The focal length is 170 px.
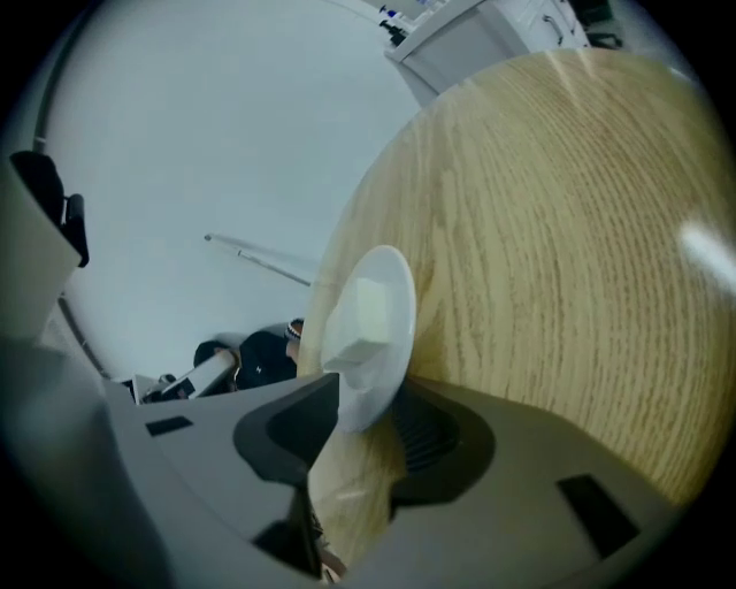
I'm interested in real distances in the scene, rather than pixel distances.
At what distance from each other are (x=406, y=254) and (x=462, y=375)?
0.097 m

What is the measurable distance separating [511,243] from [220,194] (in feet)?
2.810

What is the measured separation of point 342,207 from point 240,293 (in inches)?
25.53

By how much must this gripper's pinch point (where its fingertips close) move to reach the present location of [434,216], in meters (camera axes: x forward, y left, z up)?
(0.012, -0.057, 0.110)

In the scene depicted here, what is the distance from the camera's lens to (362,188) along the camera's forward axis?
0.983ft

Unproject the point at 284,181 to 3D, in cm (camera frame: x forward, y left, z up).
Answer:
(56.1, 31.7, 42.6)

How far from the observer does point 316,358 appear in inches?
10.98

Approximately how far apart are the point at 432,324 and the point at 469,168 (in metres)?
0.113

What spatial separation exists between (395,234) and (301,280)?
655mm

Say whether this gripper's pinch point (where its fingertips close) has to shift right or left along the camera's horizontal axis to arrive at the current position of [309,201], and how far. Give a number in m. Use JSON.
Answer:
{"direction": "left", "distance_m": 0.226}

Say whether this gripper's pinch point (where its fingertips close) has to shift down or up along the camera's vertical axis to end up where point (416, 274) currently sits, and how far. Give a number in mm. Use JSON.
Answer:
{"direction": "up", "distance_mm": 66}

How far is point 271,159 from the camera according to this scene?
499 millimetres

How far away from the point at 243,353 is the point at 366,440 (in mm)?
989

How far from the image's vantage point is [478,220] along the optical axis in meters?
0.086

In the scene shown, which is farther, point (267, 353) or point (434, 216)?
point (267, 353)

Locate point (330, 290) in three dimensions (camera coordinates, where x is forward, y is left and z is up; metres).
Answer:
(0.293, 0.063, 0.003)

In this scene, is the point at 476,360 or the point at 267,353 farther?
the point at 267,353

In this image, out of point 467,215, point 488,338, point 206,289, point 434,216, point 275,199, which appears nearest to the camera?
point 488,338

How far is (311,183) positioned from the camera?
0.597m

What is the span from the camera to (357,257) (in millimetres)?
229

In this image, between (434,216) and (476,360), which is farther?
(434,216)

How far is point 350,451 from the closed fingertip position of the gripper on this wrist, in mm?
95

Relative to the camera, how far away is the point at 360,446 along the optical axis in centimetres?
11.8

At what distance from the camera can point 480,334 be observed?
7.3cm

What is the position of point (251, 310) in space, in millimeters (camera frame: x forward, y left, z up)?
(825, 622, -95)

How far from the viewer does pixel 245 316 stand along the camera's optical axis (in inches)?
33.00

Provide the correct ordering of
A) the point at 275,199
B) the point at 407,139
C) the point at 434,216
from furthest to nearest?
the point at 275,199, the point at 407,139, the point at 434,216
